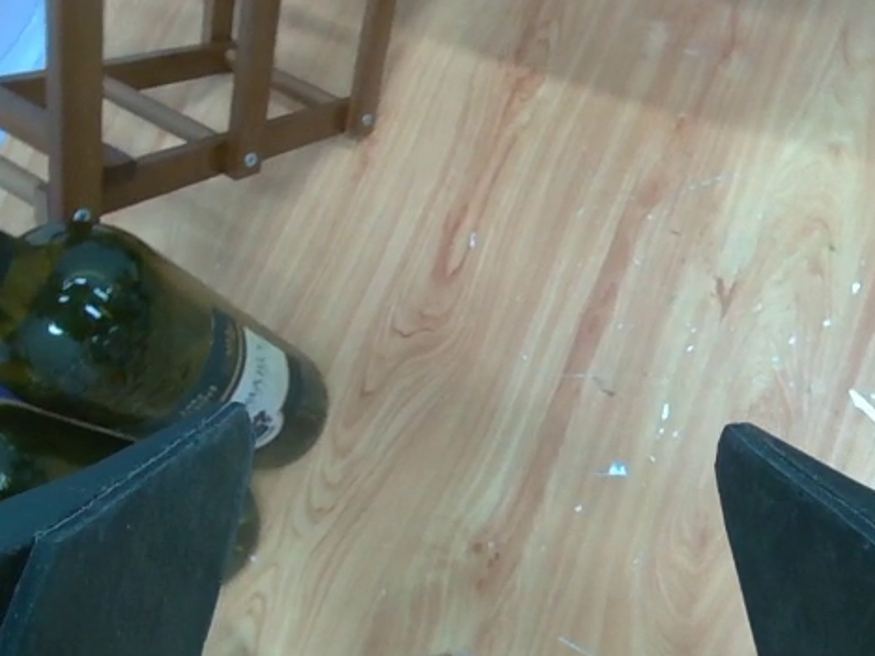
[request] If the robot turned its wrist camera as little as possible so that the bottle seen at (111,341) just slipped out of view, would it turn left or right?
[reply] right
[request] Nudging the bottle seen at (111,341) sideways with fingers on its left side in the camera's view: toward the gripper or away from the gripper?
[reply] toward the gripper
